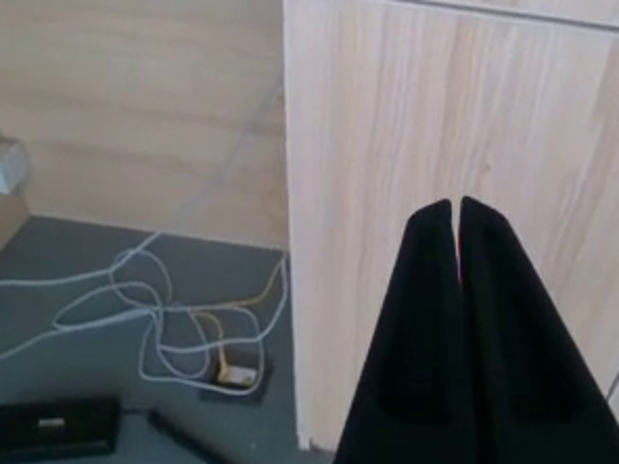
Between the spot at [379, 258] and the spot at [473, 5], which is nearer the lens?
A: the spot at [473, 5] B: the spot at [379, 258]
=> A
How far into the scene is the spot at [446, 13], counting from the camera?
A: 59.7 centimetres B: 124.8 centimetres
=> A
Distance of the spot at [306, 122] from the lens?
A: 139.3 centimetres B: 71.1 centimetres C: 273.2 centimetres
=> B
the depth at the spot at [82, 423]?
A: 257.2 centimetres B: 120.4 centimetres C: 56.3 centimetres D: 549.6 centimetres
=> B
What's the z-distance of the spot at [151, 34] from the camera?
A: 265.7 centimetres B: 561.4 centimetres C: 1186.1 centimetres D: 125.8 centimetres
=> D
